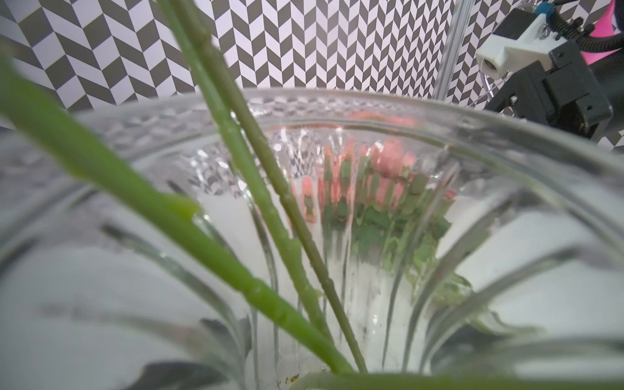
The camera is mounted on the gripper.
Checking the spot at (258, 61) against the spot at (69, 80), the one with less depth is the spot at (69, 80).
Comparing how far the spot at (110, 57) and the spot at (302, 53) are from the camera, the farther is the spot at (302, 53).
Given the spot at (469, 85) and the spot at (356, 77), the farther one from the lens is the spot at (469, 85).
